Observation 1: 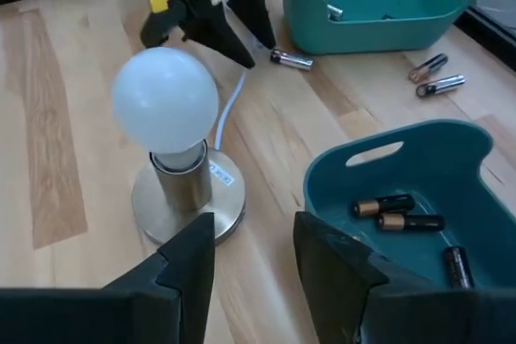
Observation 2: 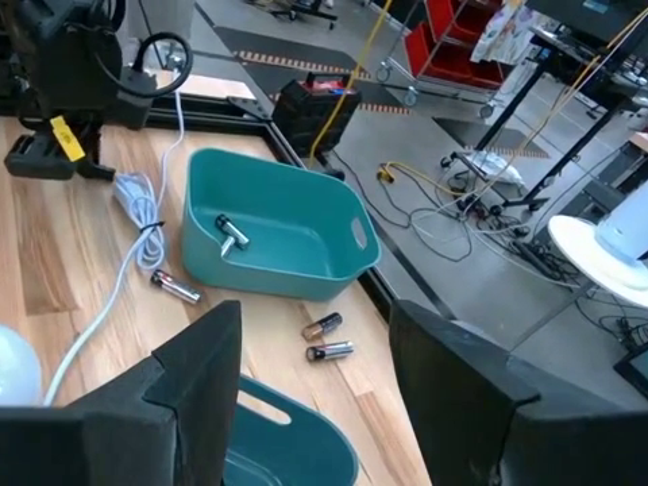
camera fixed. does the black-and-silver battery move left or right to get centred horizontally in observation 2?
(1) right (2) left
(1) right
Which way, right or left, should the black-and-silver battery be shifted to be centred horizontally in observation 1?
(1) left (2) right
(1) left
